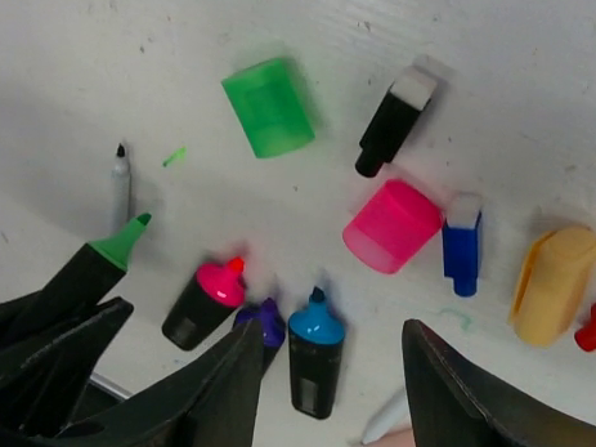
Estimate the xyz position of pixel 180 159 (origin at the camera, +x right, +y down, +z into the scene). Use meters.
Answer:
(-0.051, -0.028, 0.226)

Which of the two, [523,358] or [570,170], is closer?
[570,170]

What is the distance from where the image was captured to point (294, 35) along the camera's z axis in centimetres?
16.8

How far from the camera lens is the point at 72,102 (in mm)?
237

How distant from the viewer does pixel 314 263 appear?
22.6 centimetres

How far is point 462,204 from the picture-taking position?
0.17 m

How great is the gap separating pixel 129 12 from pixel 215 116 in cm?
4.9

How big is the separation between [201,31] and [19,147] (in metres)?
0.15

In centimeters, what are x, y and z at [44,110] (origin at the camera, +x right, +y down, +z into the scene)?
(-12.1, -5.4, 24.9)

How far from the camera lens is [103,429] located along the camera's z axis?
76 mm

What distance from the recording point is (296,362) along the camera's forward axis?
25.1 cm

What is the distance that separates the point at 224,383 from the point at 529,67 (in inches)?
4.62

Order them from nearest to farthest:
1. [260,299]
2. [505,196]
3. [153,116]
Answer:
[505,196]
[153,116]
[260,299]

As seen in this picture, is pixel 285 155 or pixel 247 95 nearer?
pixel 247 95

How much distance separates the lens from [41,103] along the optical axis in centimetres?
24.8

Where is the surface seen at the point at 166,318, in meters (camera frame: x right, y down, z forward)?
(-0.074, 0.054, 0.295)

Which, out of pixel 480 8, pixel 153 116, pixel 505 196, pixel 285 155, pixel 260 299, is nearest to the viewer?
pixel 480 8

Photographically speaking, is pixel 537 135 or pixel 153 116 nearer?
pixel 537 135

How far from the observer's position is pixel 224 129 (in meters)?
0.20

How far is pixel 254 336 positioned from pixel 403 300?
97 millimetres

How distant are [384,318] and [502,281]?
6.0 centimetres

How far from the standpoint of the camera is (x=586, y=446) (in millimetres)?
61

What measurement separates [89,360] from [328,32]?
178 mm
